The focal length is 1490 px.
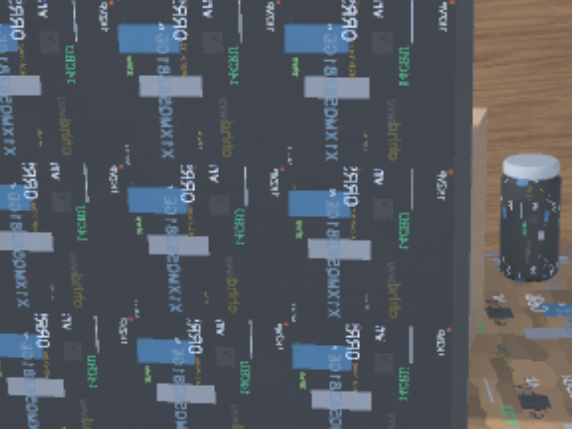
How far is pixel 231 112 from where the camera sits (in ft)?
2.592

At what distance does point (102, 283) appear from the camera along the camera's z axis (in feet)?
2.726

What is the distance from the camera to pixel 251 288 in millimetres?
818

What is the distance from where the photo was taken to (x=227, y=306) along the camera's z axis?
824 mm
